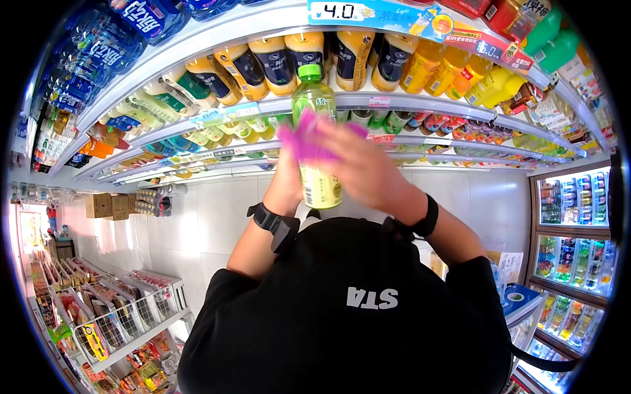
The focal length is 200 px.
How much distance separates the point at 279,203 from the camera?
1.073ft

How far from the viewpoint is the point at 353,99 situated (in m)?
0.408

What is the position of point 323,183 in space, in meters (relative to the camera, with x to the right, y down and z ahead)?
(0.009, -0.021, 0.283)

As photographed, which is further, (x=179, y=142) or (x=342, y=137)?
(x=179, y=142)

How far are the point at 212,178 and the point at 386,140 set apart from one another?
1235mm

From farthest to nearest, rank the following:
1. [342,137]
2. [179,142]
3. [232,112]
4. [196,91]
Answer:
[179,142], [232,112], [196,91], [342,137]

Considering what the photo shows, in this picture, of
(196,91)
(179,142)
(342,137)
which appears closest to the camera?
(342,137)

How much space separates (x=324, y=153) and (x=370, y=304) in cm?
18.1

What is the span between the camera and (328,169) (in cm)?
24.3

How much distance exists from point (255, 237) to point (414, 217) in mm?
265

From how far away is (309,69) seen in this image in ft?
0.771

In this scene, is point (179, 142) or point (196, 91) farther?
point (179, 142)

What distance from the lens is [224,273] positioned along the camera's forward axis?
13.06 inches

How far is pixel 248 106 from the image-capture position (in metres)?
0.409

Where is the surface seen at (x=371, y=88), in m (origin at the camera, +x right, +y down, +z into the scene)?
(0.124, -0.247, 0.393)

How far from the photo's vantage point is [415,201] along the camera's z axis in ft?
0.849

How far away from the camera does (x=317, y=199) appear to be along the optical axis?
11.61 inches

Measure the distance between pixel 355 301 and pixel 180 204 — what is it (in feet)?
5.708

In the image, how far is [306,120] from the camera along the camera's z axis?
24.3 cm

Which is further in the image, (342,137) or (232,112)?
(232,112)

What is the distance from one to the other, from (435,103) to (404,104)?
0.290 feet

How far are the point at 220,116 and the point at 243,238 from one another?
30.4cm

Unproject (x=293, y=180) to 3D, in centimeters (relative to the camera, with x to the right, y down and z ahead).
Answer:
(-3.5, -2.8, 30.8)
